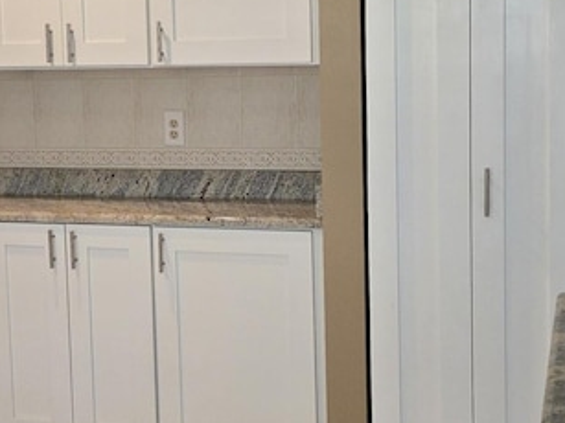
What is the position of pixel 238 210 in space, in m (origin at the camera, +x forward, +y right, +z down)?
(3.27, -0.14, 0.00)

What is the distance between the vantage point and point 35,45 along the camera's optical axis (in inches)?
129

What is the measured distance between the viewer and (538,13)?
2760mm

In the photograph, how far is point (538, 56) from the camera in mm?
2779

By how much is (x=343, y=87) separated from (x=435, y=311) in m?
0.68

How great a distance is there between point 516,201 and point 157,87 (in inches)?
53.1

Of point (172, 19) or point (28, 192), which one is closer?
point (172, 19)

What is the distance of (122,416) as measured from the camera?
3352 millimetres

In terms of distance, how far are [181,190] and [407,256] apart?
94 cm

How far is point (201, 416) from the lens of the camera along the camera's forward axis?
3274mm

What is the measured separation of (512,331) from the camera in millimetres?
2916

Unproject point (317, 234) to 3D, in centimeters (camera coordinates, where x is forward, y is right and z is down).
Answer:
(309, 10, 7)

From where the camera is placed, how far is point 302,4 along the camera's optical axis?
299 centimetres

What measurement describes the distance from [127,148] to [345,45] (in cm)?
104

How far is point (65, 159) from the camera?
12.1ft

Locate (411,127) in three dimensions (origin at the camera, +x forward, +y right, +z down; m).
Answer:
(2.91, 0.36, -0.23)

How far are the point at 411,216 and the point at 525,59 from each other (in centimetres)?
53

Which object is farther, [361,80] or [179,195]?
[179,195]

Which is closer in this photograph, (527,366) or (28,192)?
(527,366)

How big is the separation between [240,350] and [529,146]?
107 cm

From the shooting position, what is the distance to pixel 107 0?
10.4 ft
